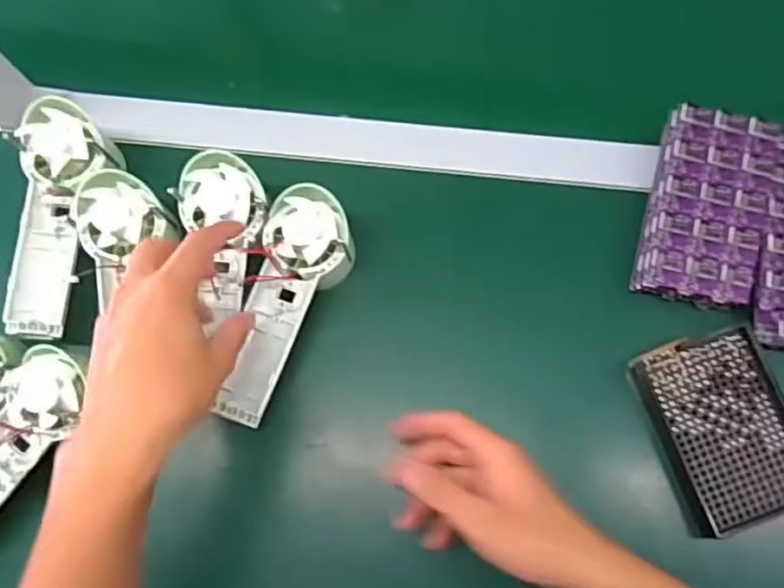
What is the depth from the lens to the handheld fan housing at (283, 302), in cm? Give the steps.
Edge pixels: (326, 188), (248, 427)
Real size across the view ~ 18.4 cm
Size in the image = sqrt((326 - 248)**2 + (427 - 188)**2) = 251 px
Focal length ~ 580 px
Depth = focal length * real size / size in the image = 580 * 18.4 / 251 = 42.5 cm
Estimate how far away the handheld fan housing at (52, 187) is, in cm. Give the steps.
Edge pixels: (64, 96), (52, 341)
Real size across the view ~ 18.6 cm
Size in the image = sqrt((64 - 52)**2 + (341 - 96)**2) = 245 px
Depth = focal length * real size / size in the image = 580 * 18.6 / 245 = 44.0 cm
